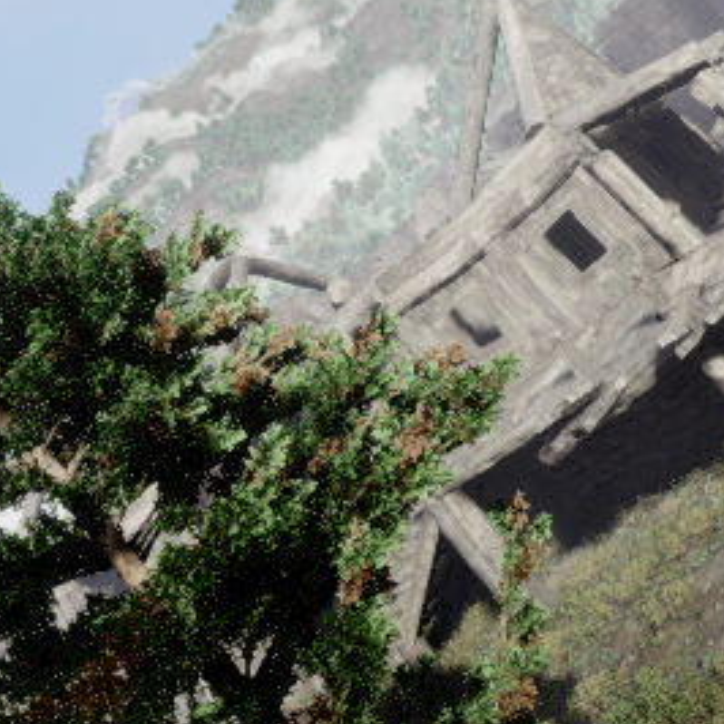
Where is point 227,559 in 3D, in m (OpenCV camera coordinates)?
(-0.61, 0.91, 4.27)

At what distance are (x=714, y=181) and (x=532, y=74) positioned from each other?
496 centimetres

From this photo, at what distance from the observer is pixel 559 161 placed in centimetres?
1330

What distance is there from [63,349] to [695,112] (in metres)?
38.1

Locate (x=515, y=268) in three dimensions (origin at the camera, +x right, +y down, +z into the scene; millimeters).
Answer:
(2632, -1616, 14378)

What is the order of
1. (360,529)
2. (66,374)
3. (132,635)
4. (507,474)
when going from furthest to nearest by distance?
1. (507,474)
2. (66,374)
3. (132,635)
4. (360,529)

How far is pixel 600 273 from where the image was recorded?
13.6 metres

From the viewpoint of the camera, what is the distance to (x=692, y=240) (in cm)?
1278

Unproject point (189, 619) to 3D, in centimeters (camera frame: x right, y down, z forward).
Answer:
(-83, 125, 454)

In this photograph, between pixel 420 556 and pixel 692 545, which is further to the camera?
pixel 420 556

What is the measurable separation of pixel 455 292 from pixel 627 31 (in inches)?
1107

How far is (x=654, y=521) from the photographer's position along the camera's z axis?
528 inches

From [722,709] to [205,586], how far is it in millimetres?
6301

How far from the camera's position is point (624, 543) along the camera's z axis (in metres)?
13.6

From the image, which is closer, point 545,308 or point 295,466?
point 295,466

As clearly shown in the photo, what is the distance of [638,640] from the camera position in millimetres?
10654

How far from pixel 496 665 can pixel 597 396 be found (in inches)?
265

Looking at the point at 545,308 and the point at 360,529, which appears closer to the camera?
the point at 360,529

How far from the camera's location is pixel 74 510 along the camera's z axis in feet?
18.0

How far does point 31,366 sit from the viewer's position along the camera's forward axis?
15.9 ft

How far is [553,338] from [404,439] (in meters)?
8.06

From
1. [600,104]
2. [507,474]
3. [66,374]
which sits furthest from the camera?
[507,474]

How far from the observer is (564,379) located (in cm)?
1268
